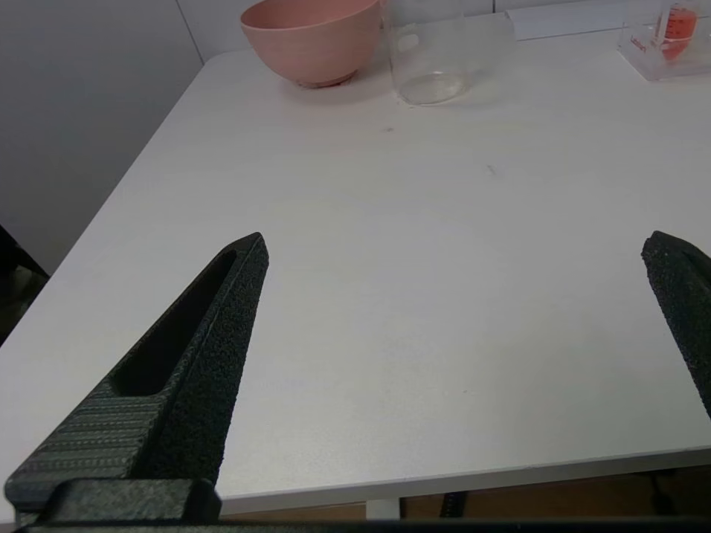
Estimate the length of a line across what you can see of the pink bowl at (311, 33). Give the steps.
Actual span ≈ 12.6 cm
Edges: (251, 42), (376, 42)
Apparent span = 376 - 251 = 125 px
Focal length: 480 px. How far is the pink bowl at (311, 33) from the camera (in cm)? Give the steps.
Depth = focal length · actual span / apparent span = 480 · 12.6 / 125 = 48.4 cm
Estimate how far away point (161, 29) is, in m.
0.619
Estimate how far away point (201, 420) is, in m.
0.082
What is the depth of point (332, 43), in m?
0.465
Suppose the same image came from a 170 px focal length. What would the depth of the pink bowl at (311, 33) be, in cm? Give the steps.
Depth = focal length · actual span / apparent span = 170 · 12.6 / 125 = 17.1 cm
